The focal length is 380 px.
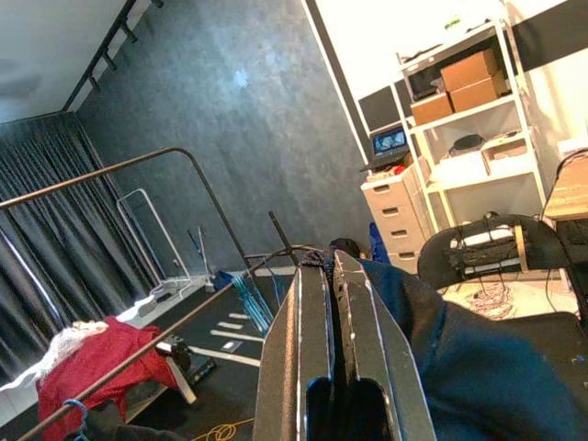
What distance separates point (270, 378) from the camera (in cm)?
6.9

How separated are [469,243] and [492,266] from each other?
0.094 metres

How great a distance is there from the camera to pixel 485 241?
3.566ft

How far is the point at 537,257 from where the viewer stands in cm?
108.8

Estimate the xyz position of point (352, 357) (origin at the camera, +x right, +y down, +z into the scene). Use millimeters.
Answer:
(10, 26, 69)

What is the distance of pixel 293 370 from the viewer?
67mm

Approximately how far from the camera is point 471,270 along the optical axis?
3.669 feet

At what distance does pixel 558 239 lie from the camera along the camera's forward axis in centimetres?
107.3

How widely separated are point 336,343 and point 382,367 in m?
0.013

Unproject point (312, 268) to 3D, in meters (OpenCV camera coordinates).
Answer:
(0.004, 0.013, 0.095)

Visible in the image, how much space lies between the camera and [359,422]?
68 mm

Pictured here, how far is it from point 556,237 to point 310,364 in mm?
1260

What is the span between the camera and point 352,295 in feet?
0.273

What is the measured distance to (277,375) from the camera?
6.8cm

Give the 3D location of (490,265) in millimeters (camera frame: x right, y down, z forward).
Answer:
(575, 137, 1095)
